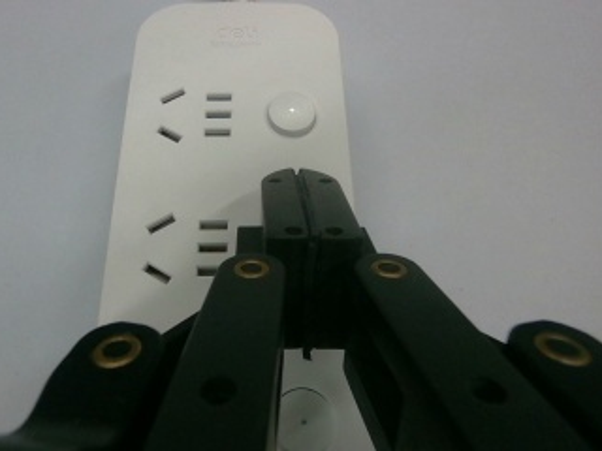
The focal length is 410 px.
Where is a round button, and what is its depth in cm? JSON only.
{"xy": [290, 115], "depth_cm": 12.6}
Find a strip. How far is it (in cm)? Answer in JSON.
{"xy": [237, 141], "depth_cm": 12.5}
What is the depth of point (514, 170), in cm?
15.4
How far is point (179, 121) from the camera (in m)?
0.127
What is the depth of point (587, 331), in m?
0.133
